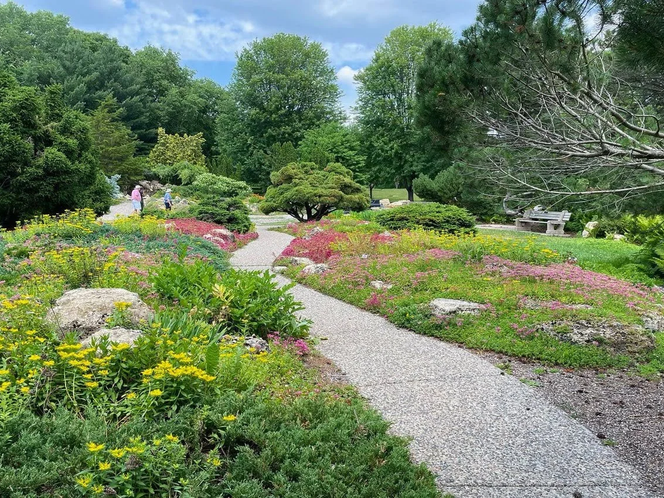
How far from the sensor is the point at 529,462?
128 inches

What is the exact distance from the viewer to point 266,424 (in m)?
2.92

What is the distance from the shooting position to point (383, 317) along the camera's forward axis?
691 centimetres

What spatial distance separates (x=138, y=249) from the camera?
9.16m

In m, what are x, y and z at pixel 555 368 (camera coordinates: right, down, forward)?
(2.48, 1.32, 5.07)

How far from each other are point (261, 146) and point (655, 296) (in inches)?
1454

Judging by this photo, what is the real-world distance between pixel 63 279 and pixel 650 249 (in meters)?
11.3

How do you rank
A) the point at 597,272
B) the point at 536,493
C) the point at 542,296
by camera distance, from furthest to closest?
the point at 597,272 > the point at 542,296 > the point at 536,493

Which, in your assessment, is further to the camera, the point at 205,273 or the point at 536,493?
the point at 205,273

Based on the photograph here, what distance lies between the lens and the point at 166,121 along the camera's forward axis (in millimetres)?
44722

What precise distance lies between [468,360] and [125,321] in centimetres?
371

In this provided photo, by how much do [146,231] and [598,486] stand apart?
33.5 feet

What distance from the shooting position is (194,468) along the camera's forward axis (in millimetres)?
2465

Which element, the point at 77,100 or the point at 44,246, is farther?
the point at 77,100

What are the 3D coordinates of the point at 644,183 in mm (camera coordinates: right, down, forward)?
(4068, -860, 5973)

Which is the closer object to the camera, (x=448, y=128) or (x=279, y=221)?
(x=448, y=128)

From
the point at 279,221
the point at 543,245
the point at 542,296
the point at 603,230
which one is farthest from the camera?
the point at 279,221

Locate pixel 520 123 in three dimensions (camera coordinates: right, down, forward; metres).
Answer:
(2.00, -1.33, 4.84)

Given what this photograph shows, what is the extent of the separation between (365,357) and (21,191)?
10128 mm

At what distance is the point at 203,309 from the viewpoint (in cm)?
500

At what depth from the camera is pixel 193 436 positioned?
2696 millimetres

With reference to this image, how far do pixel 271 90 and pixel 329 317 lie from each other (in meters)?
38.2

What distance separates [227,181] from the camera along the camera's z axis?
2508 cm
